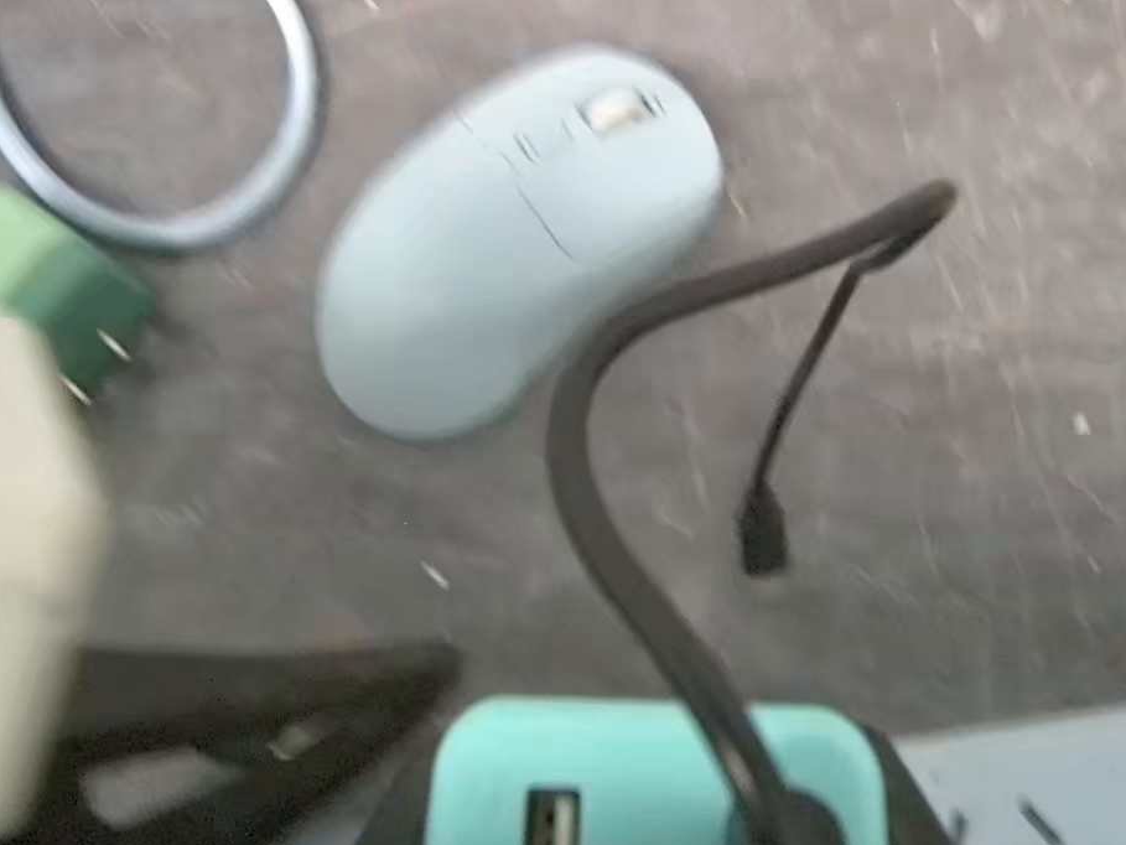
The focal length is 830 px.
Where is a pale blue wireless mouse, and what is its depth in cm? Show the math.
Location: (543, 205)
Edge pixels: (332, 386), (681, 85)
Size in pixels = sqrt((681 - 332)^2 + (386 - 85)^2) = 461 px
Real size: about 11.0 cm
Distance = focal length * real size / size in pixels = 830 * 11.0 / 461 = 19.8 cm
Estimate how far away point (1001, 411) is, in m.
0.191
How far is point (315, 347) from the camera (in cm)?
21.8
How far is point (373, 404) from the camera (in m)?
0.199
